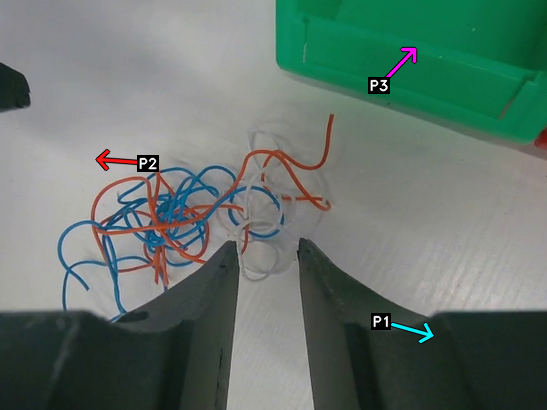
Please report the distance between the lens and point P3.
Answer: 14.1 cm
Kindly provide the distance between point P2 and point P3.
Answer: 21.0 cm
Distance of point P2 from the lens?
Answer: 24.5 cm
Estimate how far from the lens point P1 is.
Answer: 3.8 cm
